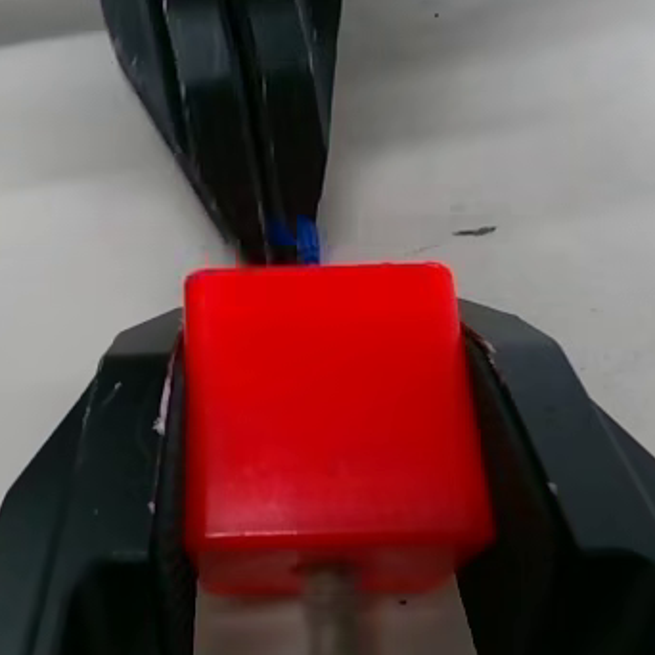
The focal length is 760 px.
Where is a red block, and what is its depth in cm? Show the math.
Position in the image: (320, 420)
Opposite edges: (332, 267), (340, 562)
Apparent size = sqrt((340 - 332)**2 + (562 - 267)**2) = 295 px
Actual size ~ 3.0 cm
Depth = focal length * actual size / apparent size = 760 * 3.0 / 295 = 7.7 cm
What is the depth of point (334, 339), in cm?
7.7
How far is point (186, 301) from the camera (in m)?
0.082
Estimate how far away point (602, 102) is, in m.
0.120
